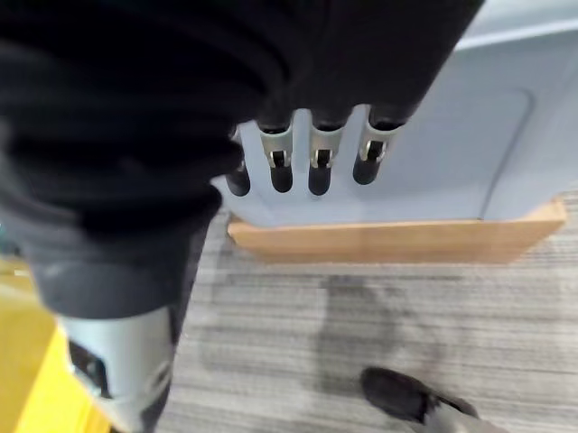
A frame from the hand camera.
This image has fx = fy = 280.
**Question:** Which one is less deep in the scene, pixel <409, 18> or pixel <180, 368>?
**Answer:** pixel <409, 18>

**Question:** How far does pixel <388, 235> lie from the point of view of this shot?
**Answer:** 45.4 centimetres

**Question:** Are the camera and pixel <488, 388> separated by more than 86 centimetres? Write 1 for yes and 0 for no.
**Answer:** 0

